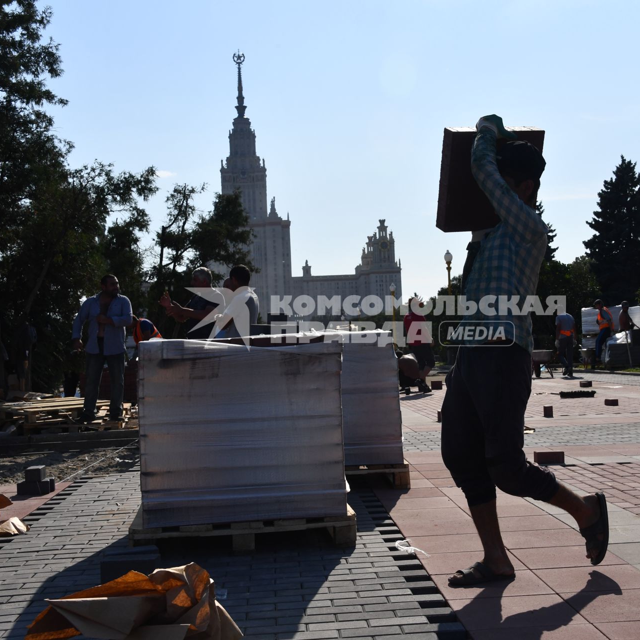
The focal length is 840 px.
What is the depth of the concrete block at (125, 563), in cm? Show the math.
Opposite edges: (99, 565), (159, 554)
Actual size ≈ 28.5 cm
Size in pixels = sqrt((159 - 99)^2 + (565 - 554)^2) = 61 px
Depth = focal length * actual size / size in pixels = 840 * 28.5 / 61 = 392.5 cm
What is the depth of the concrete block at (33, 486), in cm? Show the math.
Opposite edges: (16, 490), (55, 485)
Actual size ≈ 33.4 cm
Size in pixels = sqrt((55 - 16)^2 + (490 - 485)^2) = 39 px
Depth = focal length * actual size / size in pixels = 840 * 33.4 / 39 = 719.4 cm
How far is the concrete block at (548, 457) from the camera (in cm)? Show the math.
Opposite edges: (533, 458), (564, 457)
Actual size ≈ 28.1 cm
Size in pixels = sqrt((564 - 533)^2 + (458 - 457)^2) = 31 px
Depth = focal length * actual size / size in pixels = 840 * 28.1 / 31 = 761.4 cm
